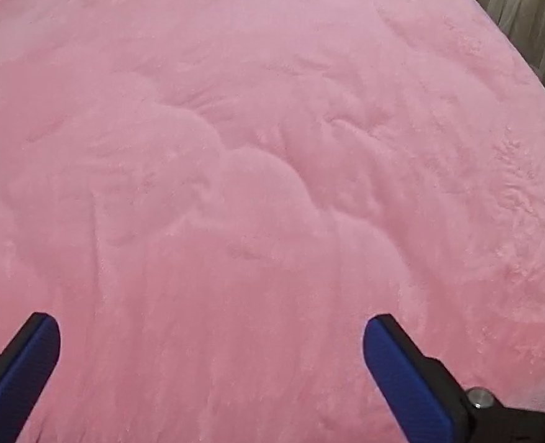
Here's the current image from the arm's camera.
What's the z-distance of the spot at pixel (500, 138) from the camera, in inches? About 18.6 in.
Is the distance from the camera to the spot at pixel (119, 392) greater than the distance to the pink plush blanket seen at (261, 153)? No.
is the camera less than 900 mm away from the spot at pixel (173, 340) Yes.
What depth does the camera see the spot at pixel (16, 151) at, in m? About 0.595 m.
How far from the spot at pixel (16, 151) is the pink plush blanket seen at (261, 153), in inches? About 18.6 in.
